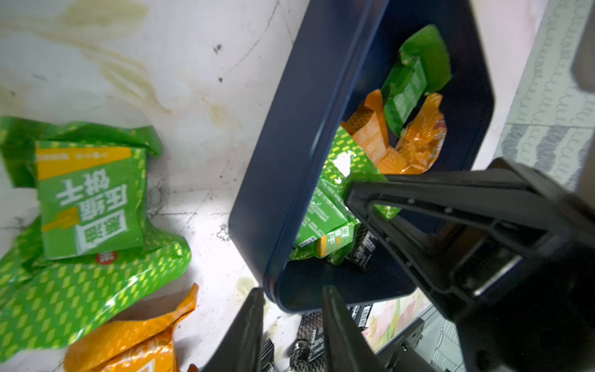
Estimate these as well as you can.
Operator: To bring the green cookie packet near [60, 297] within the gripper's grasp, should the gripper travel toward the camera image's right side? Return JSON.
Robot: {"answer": "no"}
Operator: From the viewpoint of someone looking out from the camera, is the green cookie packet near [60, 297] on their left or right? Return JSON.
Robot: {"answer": "left"}
